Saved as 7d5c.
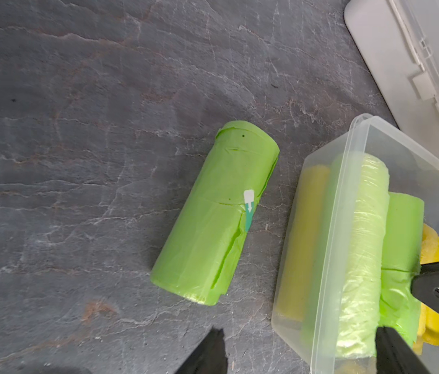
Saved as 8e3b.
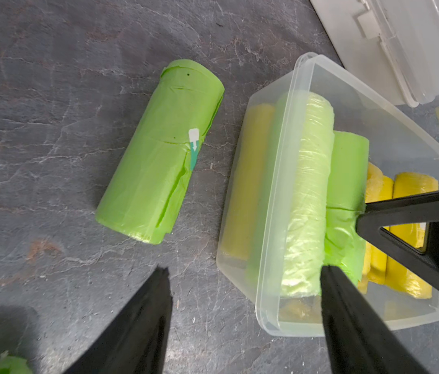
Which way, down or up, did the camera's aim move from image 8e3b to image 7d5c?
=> up
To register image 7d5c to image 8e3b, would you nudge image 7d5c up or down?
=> up
